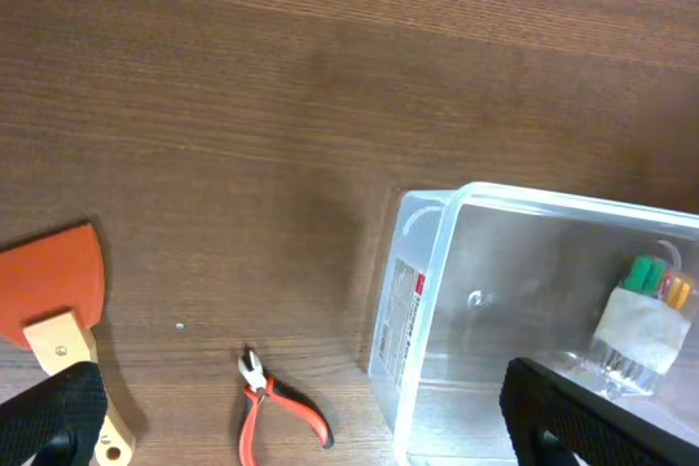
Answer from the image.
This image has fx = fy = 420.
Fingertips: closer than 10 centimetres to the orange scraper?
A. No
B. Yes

A

